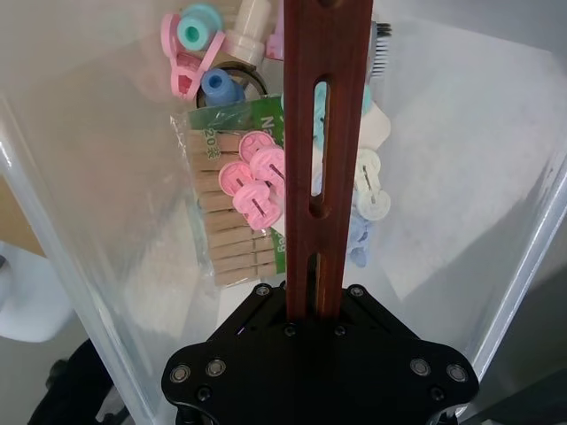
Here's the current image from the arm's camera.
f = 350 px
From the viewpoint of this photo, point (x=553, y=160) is 13.2 inches away.
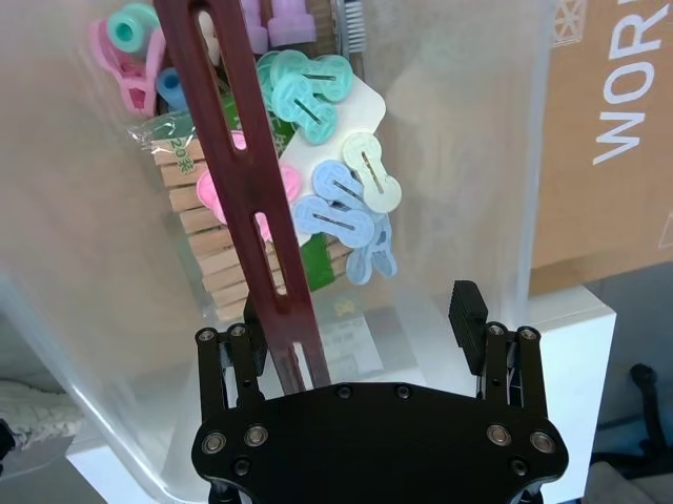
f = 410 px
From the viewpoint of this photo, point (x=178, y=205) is 10.1 inches away.
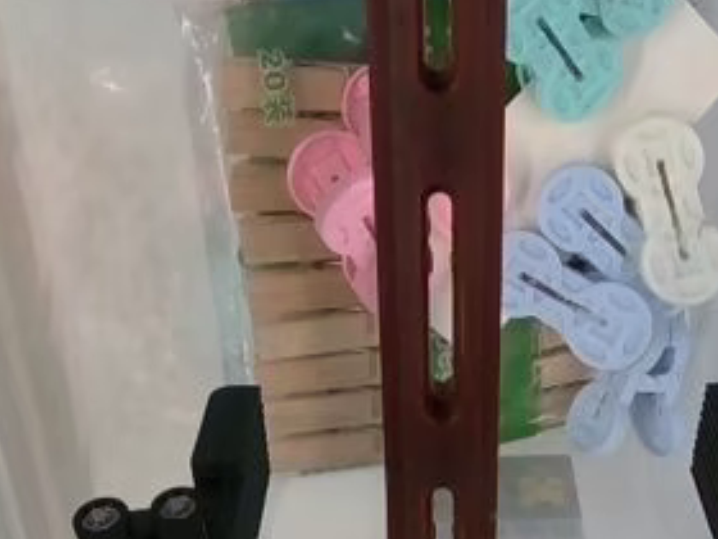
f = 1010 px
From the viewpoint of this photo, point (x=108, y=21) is 11.9 inches away.
